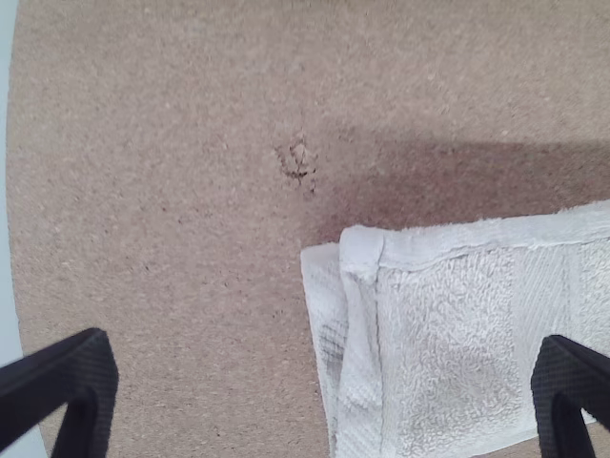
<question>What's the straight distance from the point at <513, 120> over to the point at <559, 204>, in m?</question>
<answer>Around 0.037 metres, point to point.</answer>
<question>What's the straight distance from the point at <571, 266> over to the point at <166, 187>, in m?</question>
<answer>Around 0.148 metres, point to point.</answer>
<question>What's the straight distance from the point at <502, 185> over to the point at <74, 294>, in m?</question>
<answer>Around 0.165 metres, point to point.</answer>
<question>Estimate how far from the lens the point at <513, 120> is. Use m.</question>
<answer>It's about 0.178 metres away.</answer>
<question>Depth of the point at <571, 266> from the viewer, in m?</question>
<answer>Depth: 0.173 metres.</answer>
